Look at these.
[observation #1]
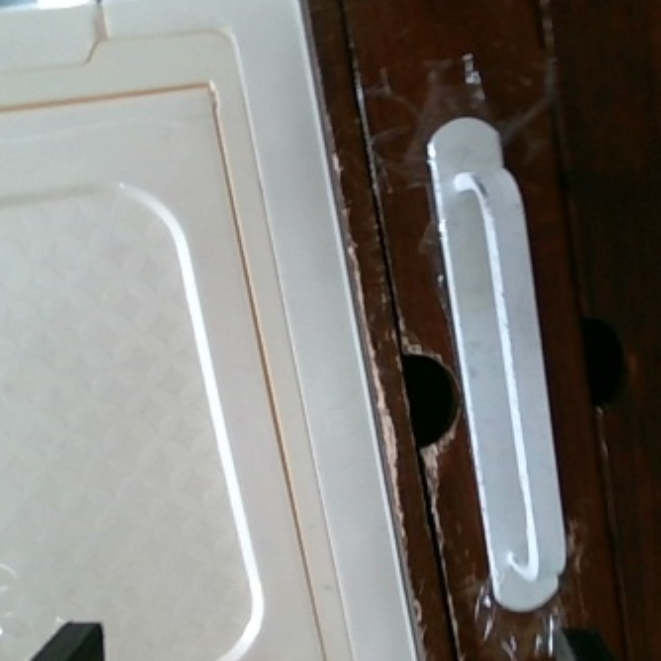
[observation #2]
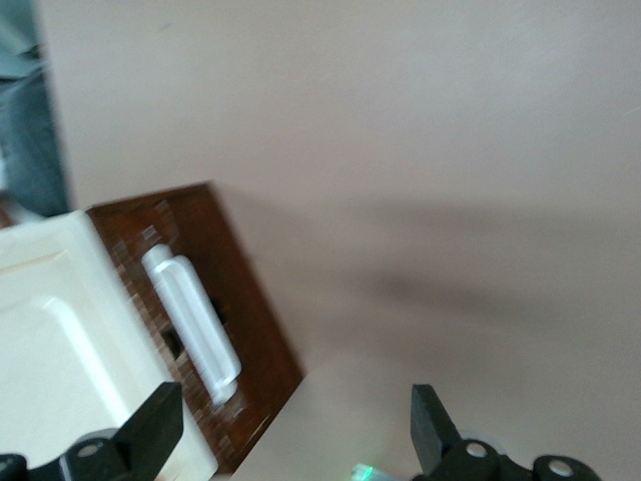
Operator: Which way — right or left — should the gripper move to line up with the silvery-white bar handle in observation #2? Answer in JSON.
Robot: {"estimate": "left"}
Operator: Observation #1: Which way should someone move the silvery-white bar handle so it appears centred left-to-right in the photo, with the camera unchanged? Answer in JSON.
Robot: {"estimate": "left"}
